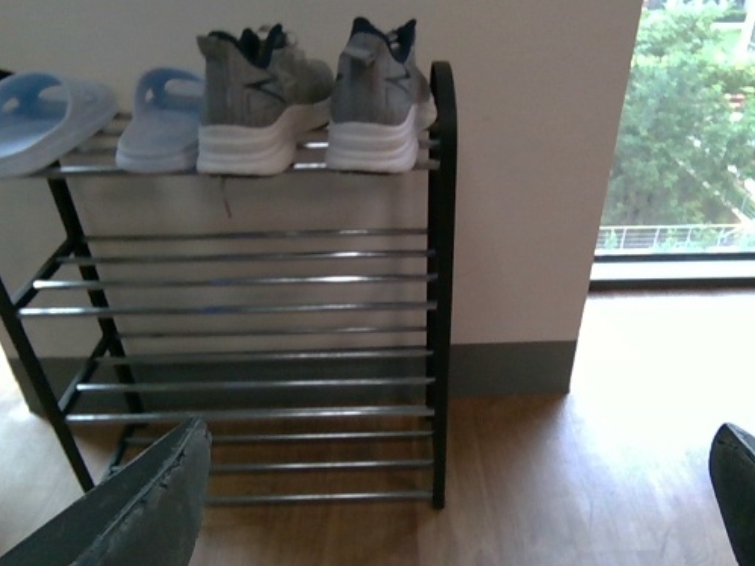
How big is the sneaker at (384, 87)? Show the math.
Real size ≈ 12.5 cm
Opposite edges: (378, 172), (388, 33)
Size in the image = sqrt((388 - 378)^2 + (172 - 33)^2) = 139 px
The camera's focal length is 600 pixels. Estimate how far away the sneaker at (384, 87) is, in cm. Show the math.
Distance from the camera = focal length * real size / size in the image = 600 * 12.5 / 139 = 54.0 cm
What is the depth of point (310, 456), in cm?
95.2
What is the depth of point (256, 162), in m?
0.561
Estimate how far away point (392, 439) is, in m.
0.984
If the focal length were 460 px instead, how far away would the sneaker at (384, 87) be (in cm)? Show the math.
Distance from the camera = focal length * real size / size in the image = 460 * 12.5 / 139 = 41.4 cm
